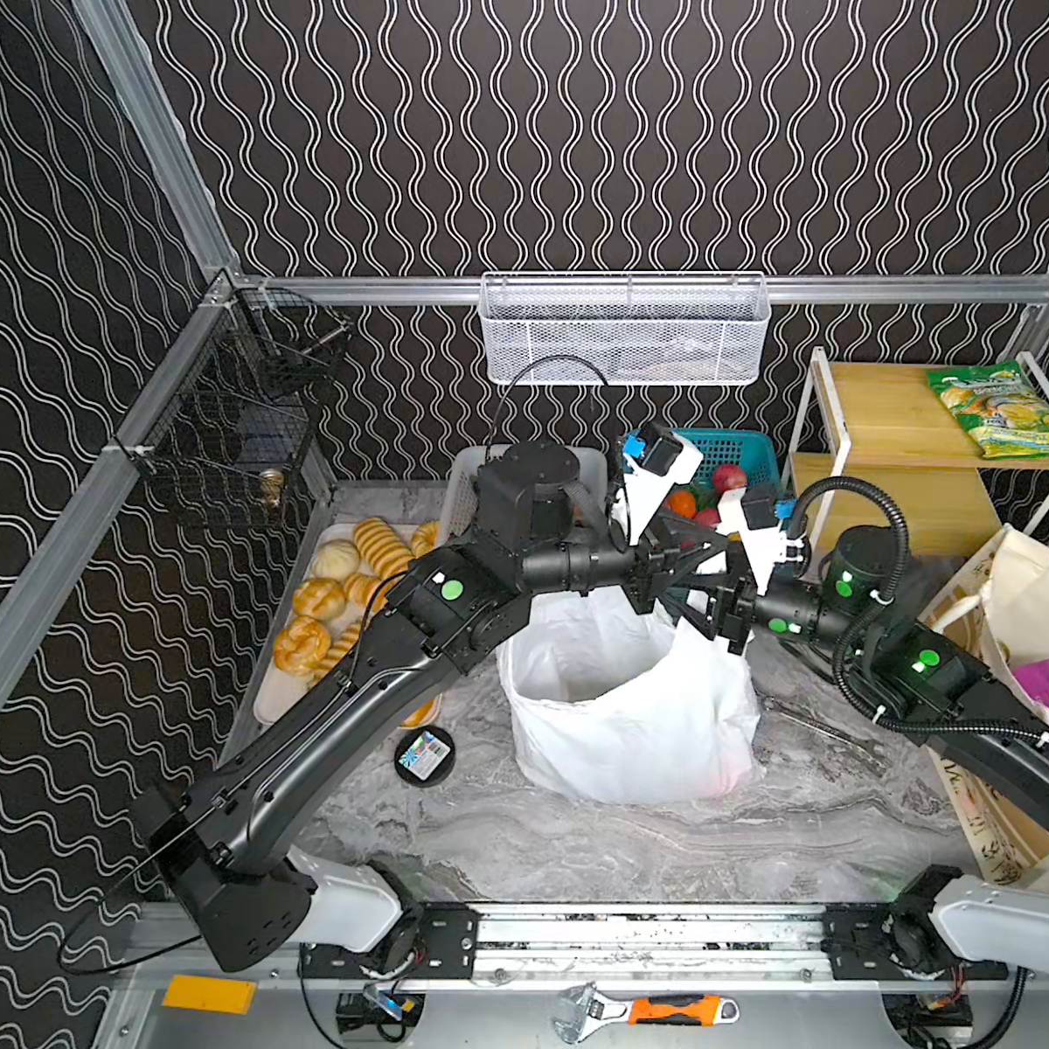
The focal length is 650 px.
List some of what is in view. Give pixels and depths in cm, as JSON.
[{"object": "purple snack bag", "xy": [1048, 680], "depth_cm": 80.5}, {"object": "adjustable wrench orange handle", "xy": [580, 1014], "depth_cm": 71.5}, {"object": "green yellow snack bag", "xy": [1006, 417], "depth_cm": 80.0}, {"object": "round bread bun", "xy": [306, 643], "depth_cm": 96.4}]
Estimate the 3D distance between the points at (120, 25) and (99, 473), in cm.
48.7
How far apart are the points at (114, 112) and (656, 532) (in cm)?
80.3
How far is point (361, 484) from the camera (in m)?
1.24
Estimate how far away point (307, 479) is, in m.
1.22
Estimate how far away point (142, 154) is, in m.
0.79
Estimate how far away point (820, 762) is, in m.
0.90
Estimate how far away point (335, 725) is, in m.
0.42
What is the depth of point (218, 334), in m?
0.87
